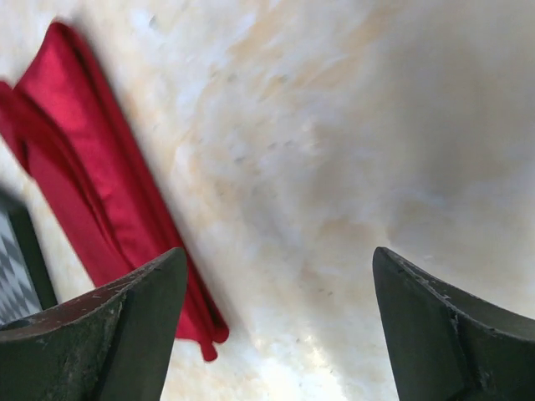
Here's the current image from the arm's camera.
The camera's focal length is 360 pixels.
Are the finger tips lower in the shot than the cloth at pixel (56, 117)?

yes

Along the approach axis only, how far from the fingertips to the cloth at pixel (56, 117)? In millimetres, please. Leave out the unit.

135

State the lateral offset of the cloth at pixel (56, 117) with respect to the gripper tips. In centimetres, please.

left: 16.5

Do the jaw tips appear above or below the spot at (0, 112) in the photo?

below

